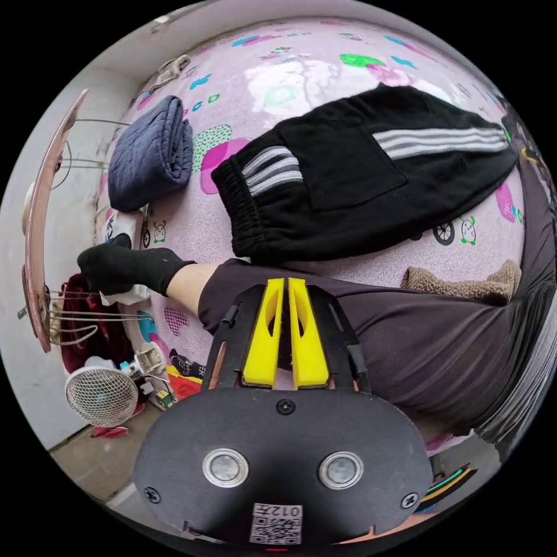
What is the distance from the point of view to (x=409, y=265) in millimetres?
224

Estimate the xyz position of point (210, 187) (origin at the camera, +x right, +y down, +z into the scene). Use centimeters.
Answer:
(-15.8, -21.2, 30.5)

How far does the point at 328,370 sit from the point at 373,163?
296 mm

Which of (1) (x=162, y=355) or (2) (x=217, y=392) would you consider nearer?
(2) (x=217, y=392)

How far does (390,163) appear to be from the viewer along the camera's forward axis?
188 millimetres

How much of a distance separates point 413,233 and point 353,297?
0.168m

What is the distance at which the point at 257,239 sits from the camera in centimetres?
22.9

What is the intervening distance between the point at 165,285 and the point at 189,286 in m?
0.068

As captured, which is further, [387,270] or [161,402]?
[161,402]

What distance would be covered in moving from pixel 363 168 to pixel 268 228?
18.3cm

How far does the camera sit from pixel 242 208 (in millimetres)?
237

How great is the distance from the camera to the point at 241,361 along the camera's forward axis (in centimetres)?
6.7

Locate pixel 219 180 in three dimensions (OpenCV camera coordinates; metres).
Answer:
(-0.107, -0.176, 0.236)

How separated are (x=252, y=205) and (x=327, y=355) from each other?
0.751ft

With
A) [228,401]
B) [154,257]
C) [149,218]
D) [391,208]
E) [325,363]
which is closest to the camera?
[228,401]

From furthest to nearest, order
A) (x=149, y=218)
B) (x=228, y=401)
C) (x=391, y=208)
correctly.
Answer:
(x=149, y=218), (x=391, y=208), (x=228, y=401)

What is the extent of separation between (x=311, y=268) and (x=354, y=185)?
15.1 centimetres

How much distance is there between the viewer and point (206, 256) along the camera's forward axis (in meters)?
0.332

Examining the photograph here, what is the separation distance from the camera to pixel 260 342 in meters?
0.076

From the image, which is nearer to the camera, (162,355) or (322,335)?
(322,335)

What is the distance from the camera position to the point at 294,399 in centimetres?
4.9

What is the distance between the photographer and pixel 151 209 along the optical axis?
0.372m

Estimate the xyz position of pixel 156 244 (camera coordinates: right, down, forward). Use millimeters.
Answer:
(-357, -110, 379)
